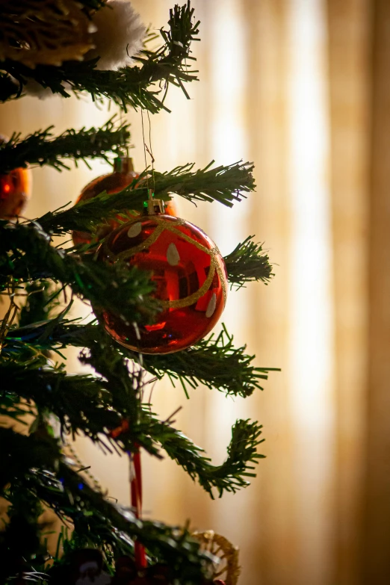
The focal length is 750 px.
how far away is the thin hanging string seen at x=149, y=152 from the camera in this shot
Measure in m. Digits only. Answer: 0.356
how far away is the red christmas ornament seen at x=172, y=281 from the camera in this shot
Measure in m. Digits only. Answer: 0.314
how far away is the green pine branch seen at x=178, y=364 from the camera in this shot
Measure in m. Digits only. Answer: 0.369
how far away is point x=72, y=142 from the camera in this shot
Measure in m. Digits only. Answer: 0.372
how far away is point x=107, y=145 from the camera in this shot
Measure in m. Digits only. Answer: 0.386
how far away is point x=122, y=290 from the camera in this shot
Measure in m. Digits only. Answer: 0.281
